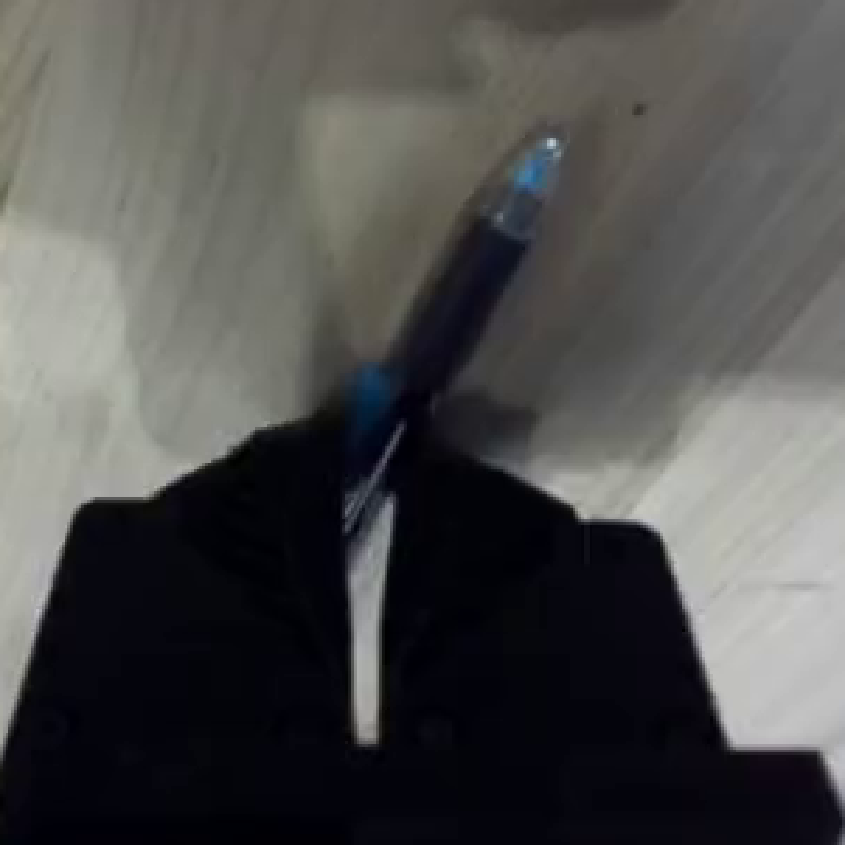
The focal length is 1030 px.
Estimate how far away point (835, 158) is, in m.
0.165
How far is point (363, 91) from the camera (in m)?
0.162
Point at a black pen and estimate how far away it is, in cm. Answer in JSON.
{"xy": [461, 284], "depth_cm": 17.8}
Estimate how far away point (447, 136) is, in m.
0.166
